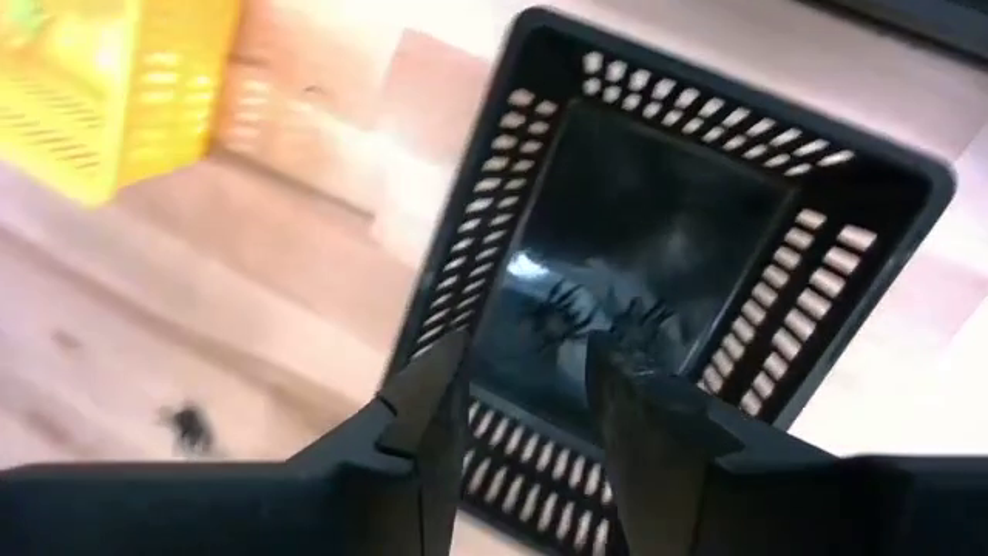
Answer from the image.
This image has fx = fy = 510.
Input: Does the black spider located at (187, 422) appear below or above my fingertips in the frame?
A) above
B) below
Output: B
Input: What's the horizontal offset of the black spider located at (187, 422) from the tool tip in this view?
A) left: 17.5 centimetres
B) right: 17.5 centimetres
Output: A
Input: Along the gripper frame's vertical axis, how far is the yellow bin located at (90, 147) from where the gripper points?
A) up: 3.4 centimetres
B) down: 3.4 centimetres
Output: A
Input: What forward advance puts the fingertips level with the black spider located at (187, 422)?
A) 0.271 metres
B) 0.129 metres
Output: B
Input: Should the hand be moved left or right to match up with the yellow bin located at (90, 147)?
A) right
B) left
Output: B
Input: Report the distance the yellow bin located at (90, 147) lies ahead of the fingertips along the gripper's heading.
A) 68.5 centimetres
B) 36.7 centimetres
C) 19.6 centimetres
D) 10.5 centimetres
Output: D
